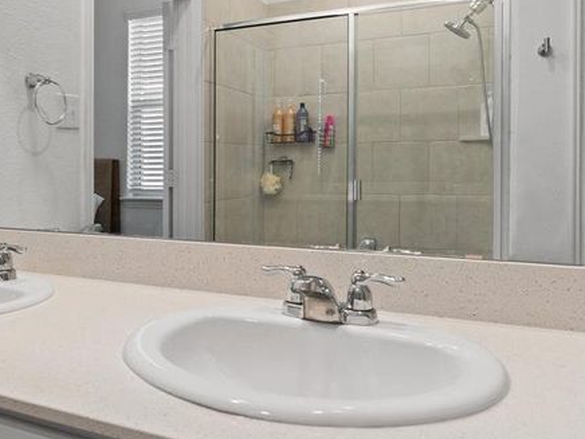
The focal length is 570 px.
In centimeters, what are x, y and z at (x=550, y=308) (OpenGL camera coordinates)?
(42, -14, -105)

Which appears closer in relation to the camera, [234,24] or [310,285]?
[310,285]

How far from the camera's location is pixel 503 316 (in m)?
1.07

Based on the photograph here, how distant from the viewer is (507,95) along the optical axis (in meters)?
1.07

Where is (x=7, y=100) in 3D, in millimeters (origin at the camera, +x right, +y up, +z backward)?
(-774, 323, -1432)

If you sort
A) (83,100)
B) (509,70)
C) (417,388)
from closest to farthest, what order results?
1. (417,388)
2. (509,70)
3. (83,100)

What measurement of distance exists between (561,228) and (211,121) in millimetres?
697

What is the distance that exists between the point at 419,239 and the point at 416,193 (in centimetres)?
9

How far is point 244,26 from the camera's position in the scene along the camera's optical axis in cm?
118

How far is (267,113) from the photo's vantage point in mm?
1191

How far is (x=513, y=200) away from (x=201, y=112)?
64cm

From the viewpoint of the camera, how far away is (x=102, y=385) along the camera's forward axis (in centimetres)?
71

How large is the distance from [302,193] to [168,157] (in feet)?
1.09

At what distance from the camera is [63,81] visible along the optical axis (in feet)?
4.53

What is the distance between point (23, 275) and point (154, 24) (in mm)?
687

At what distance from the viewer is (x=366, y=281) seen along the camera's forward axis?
3.30 feet

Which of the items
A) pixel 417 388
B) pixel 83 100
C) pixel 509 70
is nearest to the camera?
pixel 417 388

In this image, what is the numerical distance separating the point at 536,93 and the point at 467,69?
12 cm

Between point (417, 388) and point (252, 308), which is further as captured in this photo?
point (252, 308)

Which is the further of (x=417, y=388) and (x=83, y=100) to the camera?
(x=83, y=100)

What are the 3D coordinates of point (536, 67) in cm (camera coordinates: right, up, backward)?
(42, 27, -105)

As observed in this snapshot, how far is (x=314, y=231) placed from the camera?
1187 millimetres

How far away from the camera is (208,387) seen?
0.68m
